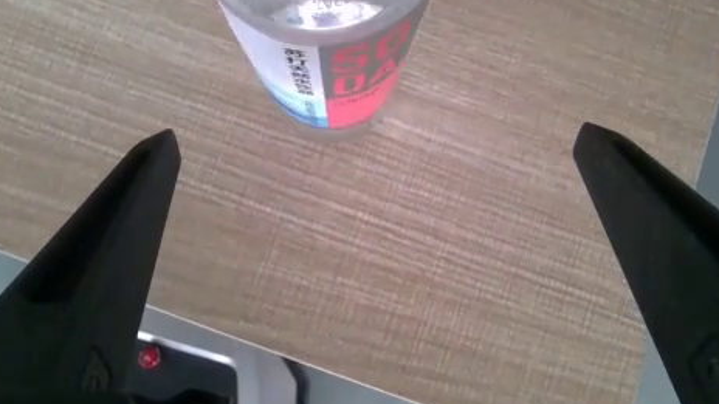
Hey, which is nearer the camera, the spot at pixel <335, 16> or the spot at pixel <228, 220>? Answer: spot at pixel <335, 16>
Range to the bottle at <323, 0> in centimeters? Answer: 9
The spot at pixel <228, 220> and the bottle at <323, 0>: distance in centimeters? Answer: 18
